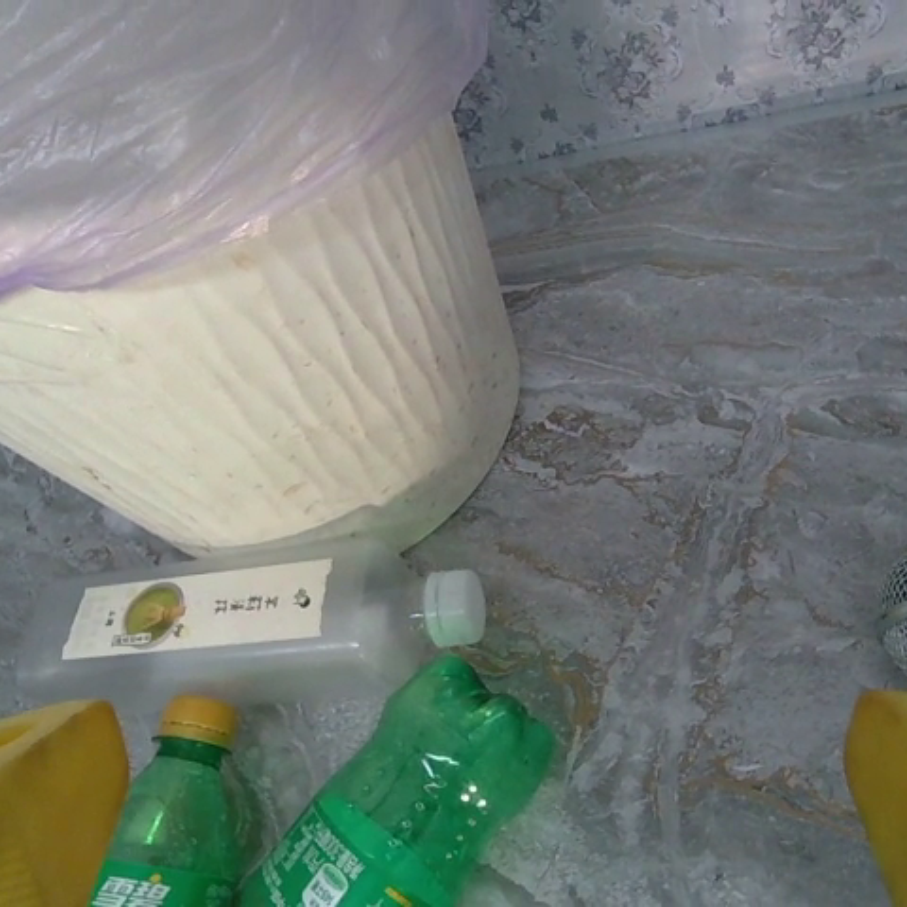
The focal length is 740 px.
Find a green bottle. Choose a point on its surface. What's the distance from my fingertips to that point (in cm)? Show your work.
Where the fingertips would meet: pixel (487, 733), depth: about 9.3 cm
Green bottle: pixel (393, 832), depth: about 23.5 cm
Ahead = object depth - fingertip depth = 23.5 - 9.3 = 14.2 cm
Right of the fingertips: about -2.8 cm
Down from the fingertips: about 8.6 cm
Straight-line distance = sqrt(ahead^2 + right^2 + down^2) = sqrt(14.2^2 + (-2.8)^2 + 8.6^2) = 16.8 cm
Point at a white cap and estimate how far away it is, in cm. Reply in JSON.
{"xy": [452, 599], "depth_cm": 29.2}
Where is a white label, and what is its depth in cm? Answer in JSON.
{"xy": [259, 603], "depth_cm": 29.8}
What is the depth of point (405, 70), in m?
0.194
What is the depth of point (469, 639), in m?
0.296
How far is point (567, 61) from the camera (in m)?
0.475
